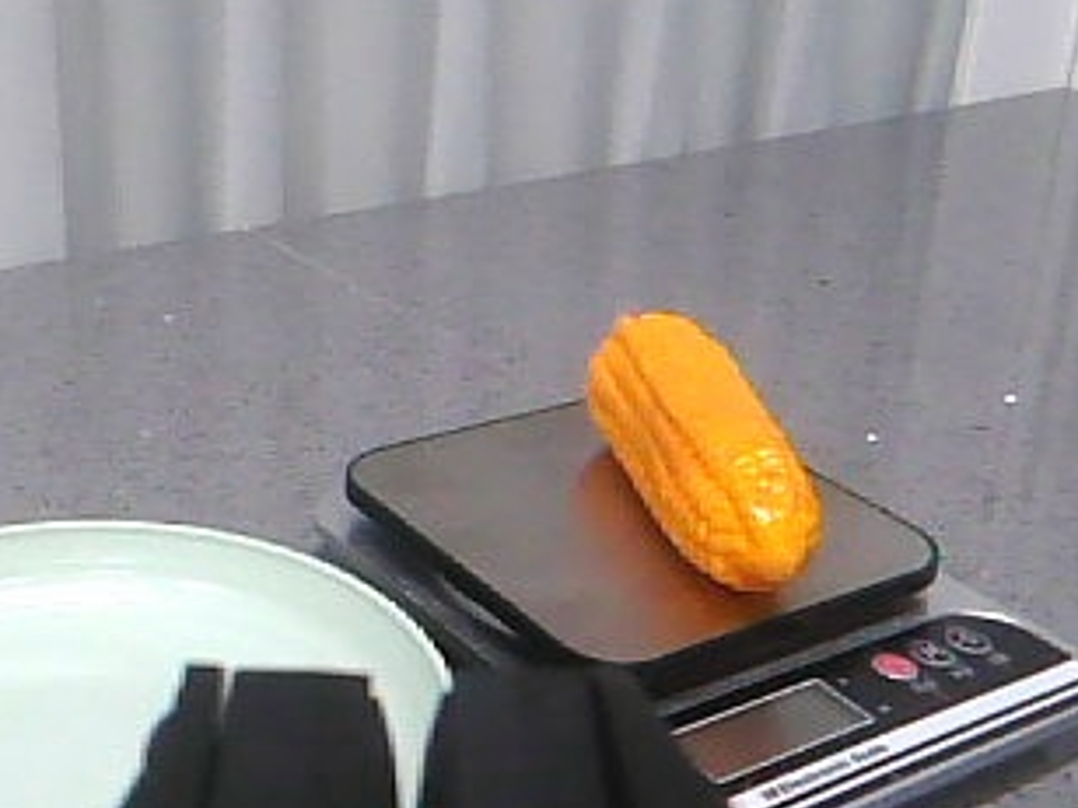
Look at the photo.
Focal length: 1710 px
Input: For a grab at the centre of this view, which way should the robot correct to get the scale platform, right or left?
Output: right
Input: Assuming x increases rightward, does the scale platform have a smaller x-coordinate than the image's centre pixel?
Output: no
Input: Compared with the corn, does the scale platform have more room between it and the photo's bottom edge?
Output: no
